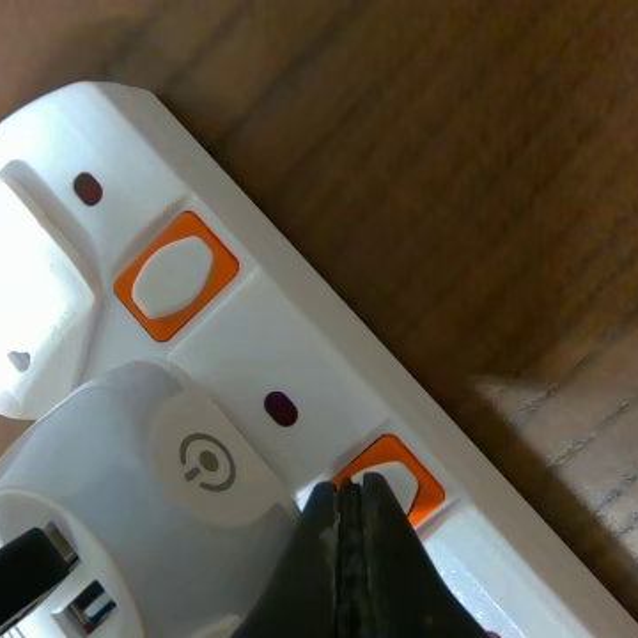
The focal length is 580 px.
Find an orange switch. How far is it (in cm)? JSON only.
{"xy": [185, 266], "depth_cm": 10.4}
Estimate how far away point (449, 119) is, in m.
0.102
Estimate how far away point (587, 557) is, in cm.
11.1
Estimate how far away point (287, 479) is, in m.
0.102
